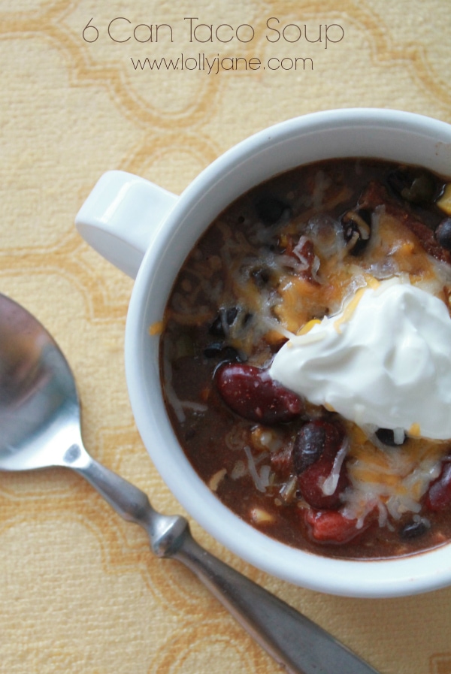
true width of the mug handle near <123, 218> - 1.9 cm
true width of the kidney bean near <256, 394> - 1.1 cm
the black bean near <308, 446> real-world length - 1.2 cm
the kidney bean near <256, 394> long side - 2.0 cm
